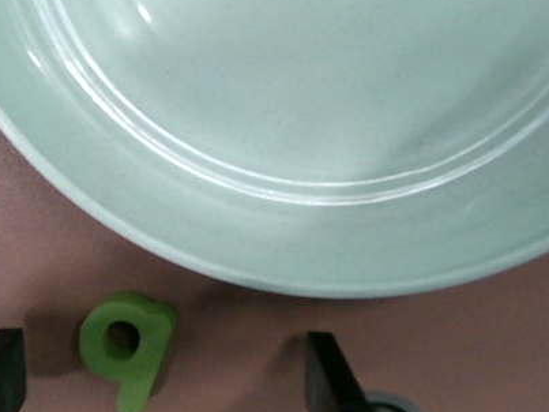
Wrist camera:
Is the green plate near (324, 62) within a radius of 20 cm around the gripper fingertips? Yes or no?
yes
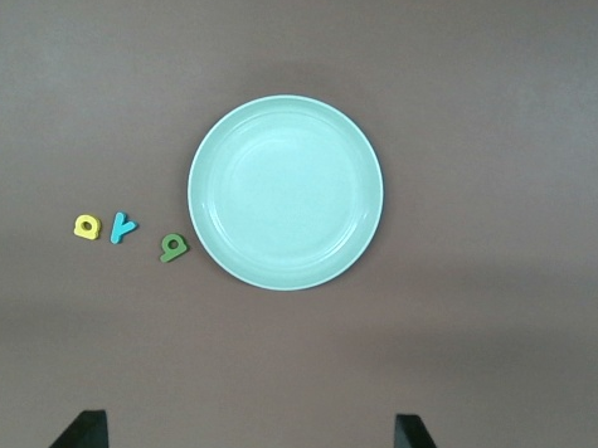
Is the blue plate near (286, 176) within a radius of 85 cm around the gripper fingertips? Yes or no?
yes
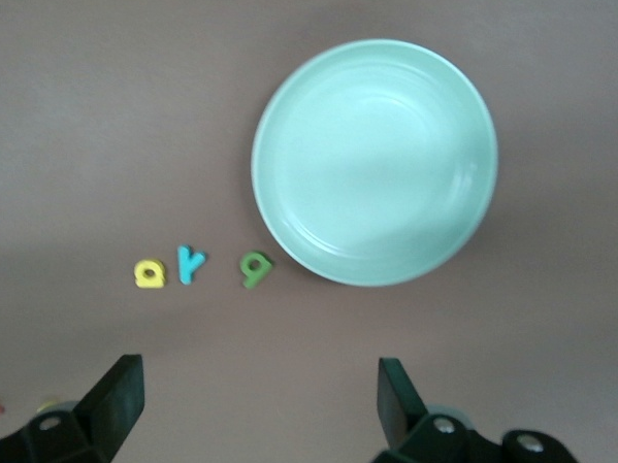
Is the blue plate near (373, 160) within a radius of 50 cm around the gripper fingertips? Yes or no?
yes
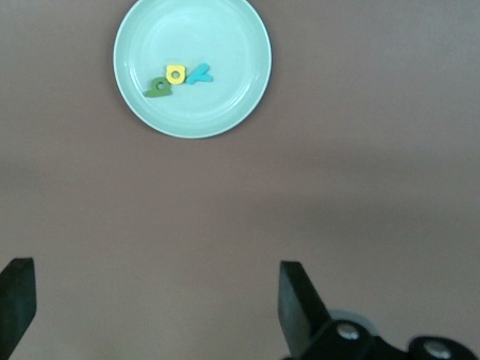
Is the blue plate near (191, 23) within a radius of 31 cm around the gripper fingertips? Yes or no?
no
